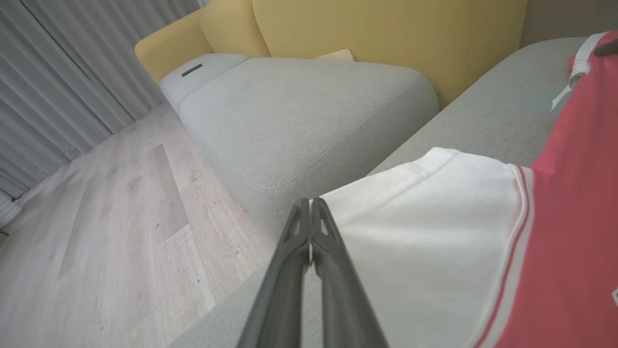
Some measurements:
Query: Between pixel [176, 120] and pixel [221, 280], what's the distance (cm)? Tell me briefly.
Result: 200.1 cm or so.
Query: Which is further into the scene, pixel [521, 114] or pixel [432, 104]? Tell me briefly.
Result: Pixel [432, 104] is farther.
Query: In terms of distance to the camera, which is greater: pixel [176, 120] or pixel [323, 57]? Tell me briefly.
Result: It's pixel [176, 120].
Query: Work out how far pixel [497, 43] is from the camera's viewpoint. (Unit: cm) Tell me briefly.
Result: It's 56.0 cm away.
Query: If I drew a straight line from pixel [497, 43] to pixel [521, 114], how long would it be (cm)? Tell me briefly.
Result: About 38.1 cm.
